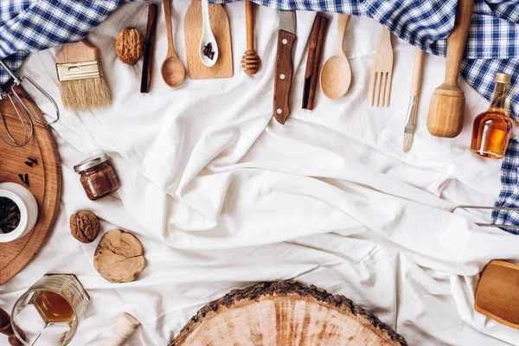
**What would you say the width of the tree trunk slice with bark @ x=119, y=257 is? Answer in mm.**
68 millimetres

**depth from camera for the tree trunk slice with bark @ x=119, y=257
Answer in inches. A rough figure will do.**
32 inches

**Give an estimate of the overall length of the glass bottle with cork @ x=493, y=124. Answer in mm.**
103 millimetres

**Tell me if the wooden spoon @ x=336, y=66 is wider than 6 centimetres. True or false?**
false

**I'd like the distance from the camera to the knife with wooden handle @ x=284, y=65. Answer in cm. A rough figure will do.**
77 centimetres

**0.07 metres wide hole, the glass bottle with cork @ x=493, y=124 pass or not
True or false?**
true

